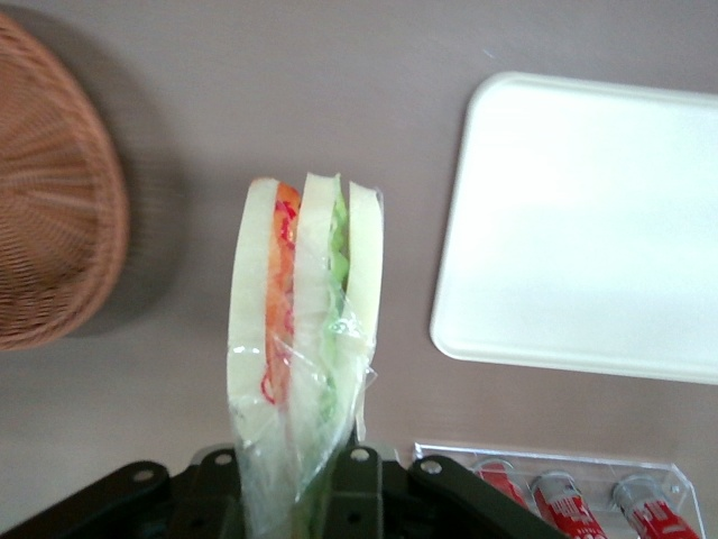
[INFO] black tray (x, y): no black tray in view
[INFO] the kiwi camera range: not found
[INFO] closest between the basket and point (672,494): the basket
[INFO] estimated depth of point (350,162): 38.3 cm
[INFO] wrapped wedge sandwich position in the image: (304,348)
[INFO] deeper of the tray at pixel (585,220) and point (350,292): the tray at pixel (585,220)
